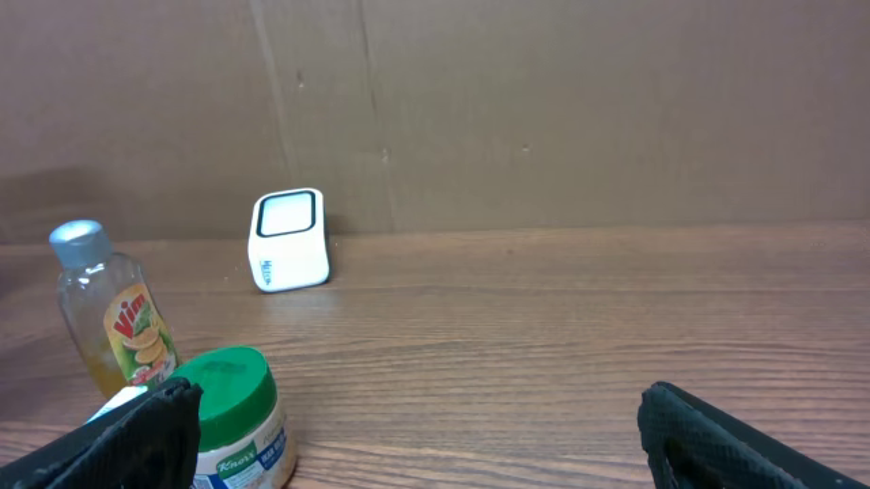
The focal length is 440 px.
<question>If you rotated this photo by 180 degrees, would the bottle located at (118, 332) be the higher of the two, compared with the jar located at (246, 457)?
a: yes
b: no</question>
<answer>b</answer>
<question>Reading the image from its top edge downward, does the bottle located at (118, 332) come after the jar?
a: yes
b: no</question>
<answer>b</answer>
<question>Of left or right, which half of the picture lacks the jar?
a: left
b: right</question>
<answer>b</answer>
